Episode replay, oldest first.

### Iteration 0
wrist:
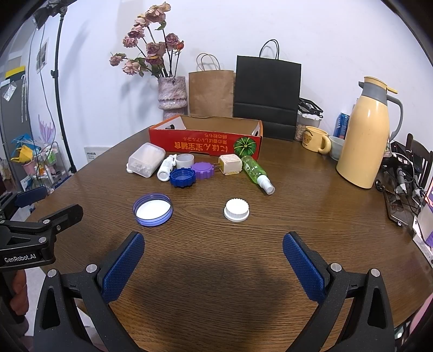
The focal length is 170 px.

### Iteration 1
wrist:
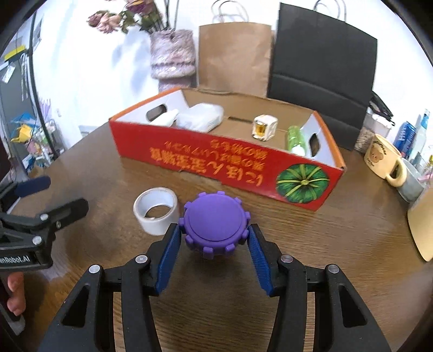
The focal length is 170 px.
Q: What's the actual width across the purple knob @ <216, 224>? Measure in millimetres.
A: Looks like 50 millimeters.
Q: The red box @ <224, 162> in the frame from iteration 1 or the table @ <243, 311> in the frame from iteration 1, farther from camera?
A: The red box, I'd say.
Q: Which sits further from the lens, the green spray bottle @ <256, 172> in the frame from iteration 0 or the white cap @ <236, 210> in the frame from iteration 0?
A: I think the green spray bottle.
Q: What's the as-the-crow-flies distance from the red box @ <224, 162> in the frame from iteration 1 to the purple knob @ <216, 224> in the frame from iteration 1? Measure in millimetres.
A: Around 88 millimeters.
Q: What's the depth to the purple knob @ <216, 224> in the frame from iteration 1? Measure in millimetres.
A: That's 113 millimeters.
